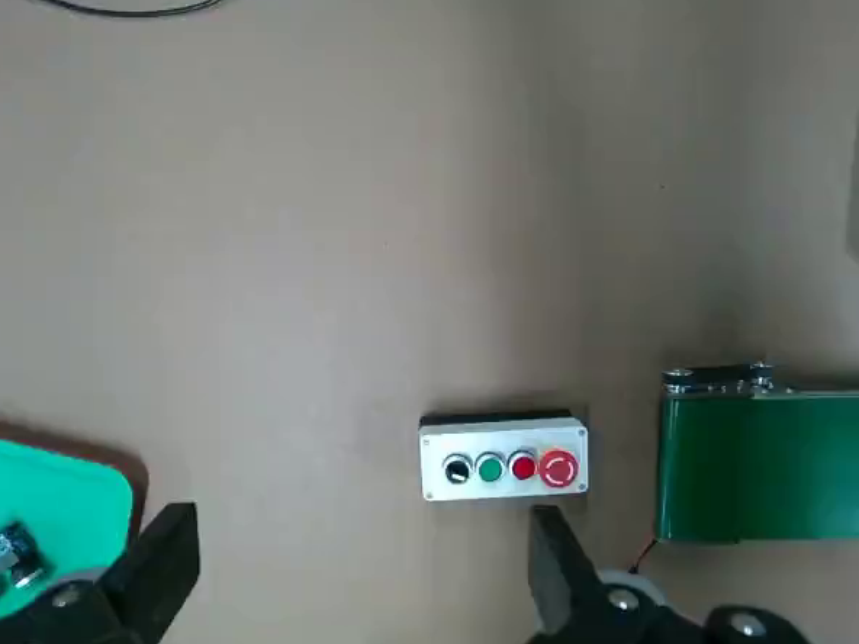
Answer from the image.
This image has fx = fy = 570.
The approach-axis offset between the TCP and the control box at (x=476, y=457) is 40.4 centimeters.
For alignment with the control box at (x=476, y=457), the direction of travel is right.
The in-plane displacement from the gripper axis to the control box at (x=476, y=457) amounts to 8.2 centimeters to the right and 12.9 centimeters down.
